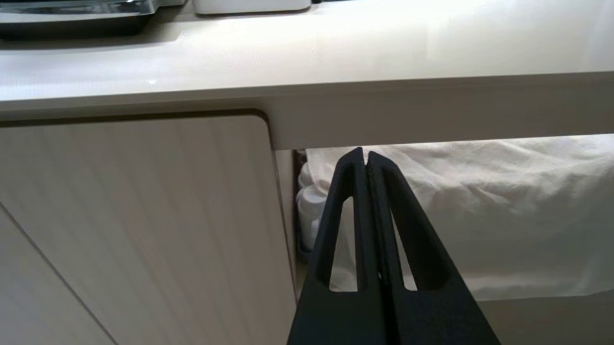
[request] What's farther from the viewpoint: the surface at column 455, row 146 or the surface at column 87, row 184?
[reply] That's the surface at column 455, row 146.
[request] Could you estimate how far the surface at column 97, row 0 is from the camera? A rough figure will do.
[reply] 59 centimetres, roughly.
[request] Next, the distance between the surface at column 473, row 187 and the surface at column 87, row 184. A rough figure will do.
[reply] About 67 centimetres, straight-line.
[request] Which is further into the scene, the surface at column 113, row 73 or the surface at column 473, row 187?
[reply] The surface at column 473, row 187, it's more distant.
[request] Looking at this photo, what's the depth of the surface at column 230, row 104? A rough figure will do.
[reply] Around 53 centimetres.
